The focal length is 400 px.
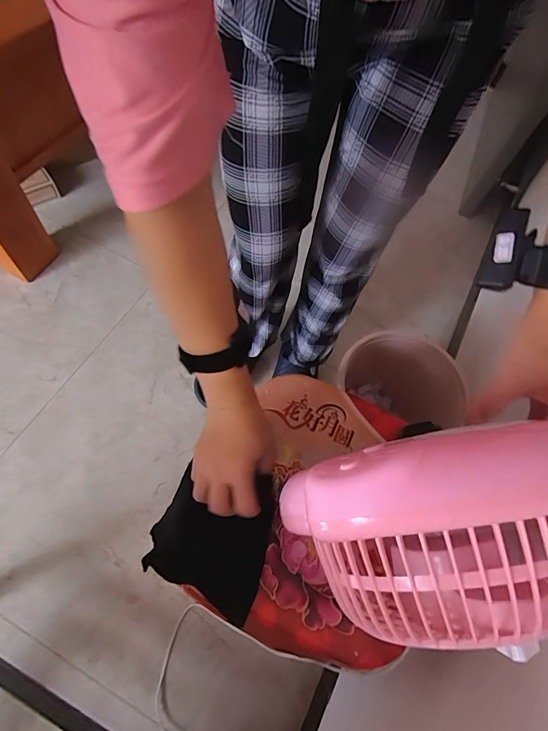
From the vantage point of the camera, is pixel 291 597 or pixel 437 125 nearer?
pixel 291 597

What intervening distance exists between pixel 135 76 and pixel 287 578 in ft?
1.421

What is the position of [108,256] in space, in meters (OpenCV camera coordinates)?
(-0.472, -0.312, 1.130)

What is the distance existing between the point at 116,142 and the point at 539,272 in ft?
1.104

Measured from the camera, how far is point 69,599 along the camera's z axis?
0.772 m

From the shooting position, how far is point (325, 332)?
0.858 m

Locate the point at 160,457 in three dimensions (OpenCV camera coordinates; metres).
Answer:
(-0.258, 0.210, 0.900)

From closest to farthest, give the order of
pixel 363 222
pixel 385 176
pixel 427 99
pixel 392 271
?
pixel 427 99
pixel 385 176
pixel 363 222
pixel 392 271

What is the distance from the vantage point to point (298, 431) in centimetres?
48.4

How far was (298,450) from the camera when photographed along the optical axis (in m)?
0.474

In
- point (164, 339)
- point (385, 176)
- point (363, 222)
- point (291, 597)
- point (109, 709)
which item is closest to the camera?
point (291, 597)

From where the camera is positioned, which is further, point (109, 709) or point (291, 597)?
point (109, 709)

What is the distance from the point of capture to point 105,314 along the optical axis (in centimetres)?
105.4

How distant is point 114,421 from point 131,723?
1.867 feet

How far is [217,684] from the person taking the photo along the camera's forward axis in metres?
0.718

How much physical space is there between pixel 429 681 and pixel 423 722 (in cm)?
3.8

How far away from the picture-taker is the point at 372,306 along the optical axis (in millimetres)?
1145

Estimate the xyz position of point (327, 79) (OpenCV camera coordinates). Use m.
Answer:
(0.053, -0.287, 0.397)

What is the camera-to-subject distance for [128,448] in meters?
0.911

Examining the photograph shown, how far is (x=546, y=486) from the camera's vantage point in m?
0.184

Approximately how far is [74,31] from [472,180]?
54.22 inches

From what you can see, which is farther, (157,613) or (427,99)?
(157,613)

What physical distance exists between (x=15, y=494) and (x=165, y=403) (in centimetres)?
36.1
